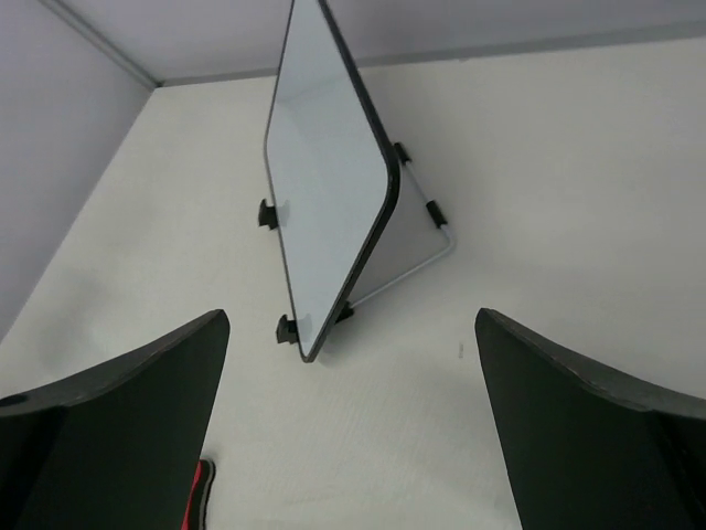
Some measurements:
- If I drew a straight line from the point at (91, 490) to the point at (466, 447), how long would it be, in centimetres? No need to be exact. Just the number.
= 27
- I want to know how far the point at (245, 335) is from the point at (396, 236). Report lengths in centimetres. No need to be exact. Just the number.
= 19
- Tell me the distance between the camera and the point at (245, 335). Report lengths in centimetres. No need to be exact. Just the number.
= 45
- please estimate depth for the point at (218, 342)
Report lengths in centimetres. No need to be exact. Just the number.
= 14
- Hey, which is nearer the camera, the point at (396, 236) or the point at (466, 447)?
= point at (466, 447)
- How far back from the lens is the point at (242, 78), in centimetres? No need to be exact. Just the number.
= 68
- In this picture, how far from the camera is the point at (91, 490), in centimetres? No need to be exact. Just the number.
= 7
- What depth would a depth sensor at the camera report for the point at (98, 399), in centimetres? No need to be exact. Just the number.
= 8
